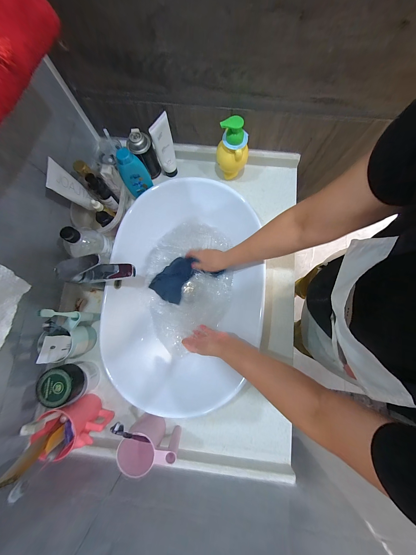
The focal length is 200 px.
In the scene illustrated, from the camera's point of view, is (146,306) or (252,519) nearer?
(252,519)

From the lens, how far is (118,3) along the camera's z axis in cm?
31.6

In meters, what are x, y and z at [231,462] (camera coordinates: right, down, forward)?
(0.054, 0.419, 0.447)

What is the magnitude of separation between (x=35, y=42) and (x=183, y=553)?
0.690 metres

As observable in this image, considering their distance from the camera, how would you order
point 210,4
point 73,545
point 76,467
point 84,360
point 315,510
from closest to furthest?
point 73,545, point 210,4, point 315,510, point 76,467, point 84,360

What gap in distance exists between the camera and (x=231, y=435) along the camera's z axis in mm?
475

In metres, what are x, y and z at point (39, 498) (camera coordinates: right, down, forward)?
(-0.285, 0.374, 0.334)

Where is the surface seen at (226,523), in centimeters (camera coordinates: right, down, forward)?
(3.1, 40.3, 32.5)

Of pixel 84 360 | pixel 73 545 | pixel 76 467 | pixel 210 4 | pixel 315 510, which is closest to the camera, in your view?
pixel 73 545

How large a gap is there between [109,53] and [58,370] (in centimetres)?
63.0

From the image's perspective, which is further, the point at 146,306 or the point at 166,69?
the point at 146,306

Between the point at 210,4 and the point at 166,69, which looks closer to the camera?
the point at 210,4

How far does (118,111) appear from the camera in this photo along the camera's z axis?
49.8 centimetres

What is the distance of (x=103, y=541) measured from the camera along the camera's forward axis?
0.945ft

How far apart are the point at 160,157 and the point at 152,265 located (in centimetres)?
29.1

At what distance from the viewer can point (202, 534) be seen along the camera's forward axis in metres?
0.303

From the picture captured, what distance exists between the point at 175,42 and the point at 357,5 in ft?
0.949

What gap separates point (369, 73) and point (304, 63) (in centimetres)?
12.0

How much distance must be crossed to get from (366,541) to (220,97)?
0.867 m

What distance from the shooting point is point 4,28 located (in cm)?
21.0

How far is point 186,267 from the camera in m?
0.590

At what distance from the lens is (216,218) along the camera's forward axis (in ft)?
1.932

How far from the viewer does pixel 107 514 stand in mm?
321
